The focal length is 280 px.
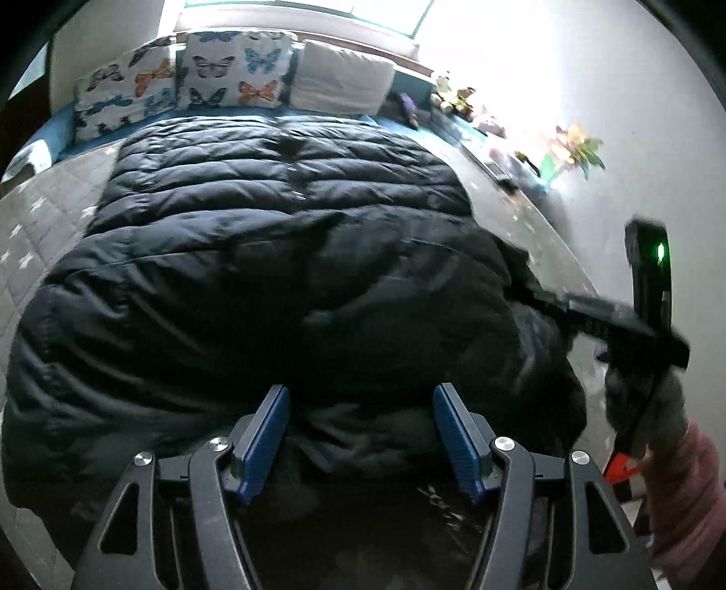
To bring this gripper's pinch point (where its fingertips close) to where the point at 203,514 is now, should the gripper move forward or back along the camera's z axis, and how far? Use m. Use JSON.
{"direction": "back", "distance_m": 0.088}

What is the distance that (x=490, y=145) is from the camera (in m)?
1.241

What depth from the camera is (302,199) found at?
23.9 centimetres

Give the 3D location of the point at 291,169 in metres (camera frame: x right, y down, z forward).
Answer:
(-0.078, -0.149, 0.263)

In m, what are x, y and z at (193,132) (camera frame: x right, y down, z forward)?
(-0.220, -0.225, 0.250)

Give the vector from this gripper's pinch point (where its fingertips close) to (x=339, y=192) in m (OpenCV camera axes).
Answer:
(-0.024, -0.149, 0.127)

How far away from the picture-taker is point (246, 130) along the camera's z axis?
0.278m

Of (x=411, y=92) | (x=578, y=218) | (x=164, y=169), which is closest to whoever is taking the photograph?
(x=164, y=169)

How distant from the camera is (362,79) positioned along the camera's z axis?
1.327 m

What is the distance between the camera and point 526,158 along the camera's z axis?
114.3 centimetres

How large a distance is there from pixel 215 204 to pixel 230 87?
166.1 cm

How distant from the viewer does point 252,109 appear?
124.1 centimetres

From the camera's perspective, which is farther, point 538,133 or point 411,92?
point 411,92

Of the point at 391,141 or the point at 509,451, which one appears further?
the point at 391,141

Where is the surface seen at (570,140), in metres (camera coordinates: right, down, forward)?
(1.056, -0.855, 0.905)

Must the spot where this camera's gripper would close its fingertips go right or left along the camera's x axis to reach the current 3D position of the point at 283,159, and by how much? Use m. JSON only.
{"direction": "left", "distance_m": 0.092}

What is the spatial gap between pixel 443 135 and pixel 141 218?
195.3cm

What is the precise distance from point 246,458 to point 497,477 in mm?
76

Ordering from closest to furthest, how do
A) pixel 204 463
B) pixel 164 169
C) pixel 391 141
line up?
1. pixel 204 463
2. pixel 164 169
3. pixel 391 141

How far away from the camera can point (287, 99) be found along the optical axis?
1.354 meters

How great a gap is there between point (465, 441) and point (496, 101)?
1989 millimetres

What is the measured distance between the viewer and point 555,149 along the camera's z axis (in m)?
0.997

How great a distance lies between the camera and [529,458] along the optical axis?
0.208 feet

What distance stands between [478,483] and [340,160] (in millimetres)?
327

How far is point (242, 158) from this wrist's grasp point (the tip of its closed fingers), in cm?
26.9

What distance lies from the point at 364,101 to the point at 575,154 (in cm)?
133.4

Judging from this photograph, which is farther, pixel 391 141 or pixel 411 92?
pixel 411 92
